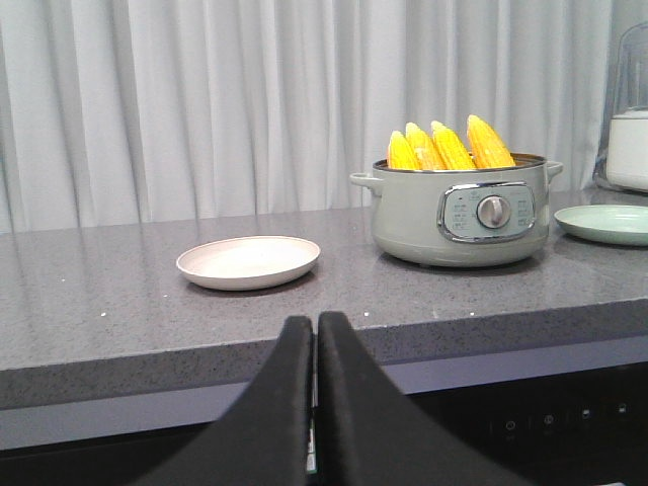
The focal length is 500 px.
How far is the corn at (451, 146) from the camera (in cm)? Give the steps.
Physical span ≈ 4.3 cm
Edges: (438, 154), (462, 140)
Span in the image = √((462 - 438)² + (154 - 140)²) = 28 px
Distance = focal length × physical span / span in the image = 500 × 4.3 / 28 = 76.8 cm
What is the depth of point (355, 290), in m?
0.61
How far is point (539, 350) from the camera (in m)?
0.55
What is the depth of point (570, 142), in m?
1.18
